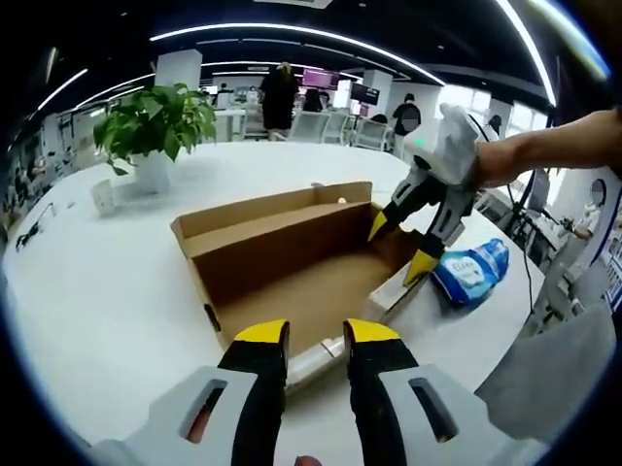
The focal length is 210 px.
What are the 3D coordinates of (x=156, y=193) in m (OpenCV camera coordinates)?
(-0.447, -0.104, 0.432)

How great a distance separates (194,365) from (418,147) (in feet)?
1.08

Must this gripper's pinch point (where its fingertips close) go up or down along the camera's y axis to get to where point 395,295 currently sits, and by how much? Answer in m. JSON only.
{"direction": "down", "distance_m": 0.023}

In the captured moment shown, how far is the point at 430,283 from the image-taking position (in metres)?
0.32

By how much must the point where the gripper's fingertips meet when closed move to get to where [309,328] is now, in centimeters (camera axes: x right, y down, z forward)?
(-0.8, 6.9, 10.7)

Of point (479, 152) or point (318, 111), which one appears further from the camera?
point (318, 111)

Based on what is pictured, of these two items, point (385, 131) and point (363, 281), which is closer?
point (363, 281)

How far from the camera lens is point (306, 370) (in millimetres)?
166

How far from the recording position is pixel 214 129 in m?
0.49

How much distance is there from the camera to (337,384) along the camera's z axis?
0.580 feet

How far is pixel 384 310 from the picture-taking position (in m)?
0.20

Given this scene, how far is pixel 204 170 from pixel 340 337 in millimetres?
641

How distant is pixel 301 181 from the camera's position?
593 mm

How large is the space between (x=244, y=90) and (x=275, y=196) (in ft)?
21.41

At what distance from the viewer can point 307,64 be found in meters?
4.84

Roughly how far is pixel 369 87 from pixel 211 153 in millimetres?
3753

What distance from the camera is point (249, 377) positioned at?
0.192 ft

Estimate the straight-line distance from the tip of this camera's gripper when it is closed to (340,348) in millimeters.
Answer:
103

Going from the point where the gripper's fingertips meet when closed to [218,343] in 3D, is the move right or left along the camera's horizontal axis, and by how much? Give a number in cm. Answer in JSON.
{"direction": "left", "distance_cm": 11.4}

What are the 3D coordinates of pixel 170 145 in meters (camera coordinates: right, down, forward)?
(-0.318, -0.186, 0.329)

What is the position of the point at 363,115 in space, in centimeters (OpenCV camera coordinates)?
(90.2, -230.4, 353.6)

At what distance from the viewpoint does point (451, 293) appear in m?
0.27

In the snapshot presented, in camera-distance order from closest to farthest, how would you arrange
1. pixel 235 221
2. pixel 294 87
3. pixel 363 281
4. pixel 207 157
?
pixel 363 281 → pixel 235 221 → pixel 207 157 → pixel 294 87

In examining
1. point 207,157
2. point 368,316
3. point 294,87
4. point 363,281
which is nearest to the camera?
point 368,316

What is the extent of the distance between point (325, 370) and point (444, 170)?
24.1 cm

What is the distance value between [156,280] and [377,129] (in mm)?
3424

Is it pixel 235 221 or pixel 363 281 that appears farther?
pixel 235 221
